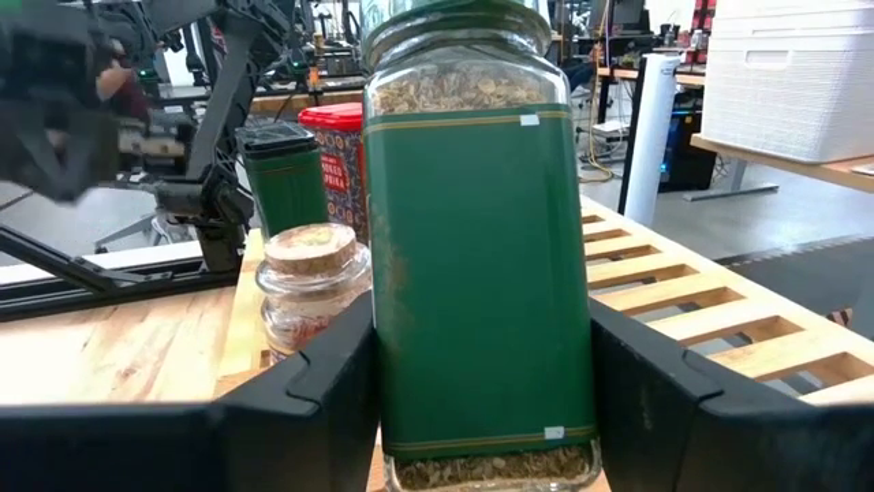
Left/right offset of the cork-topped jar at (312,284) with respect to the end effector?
4.9 cm left
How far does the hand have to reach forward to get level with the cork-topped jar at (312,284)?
3.2 cm
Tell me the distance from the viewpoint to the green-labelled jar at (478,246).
8.3 cm
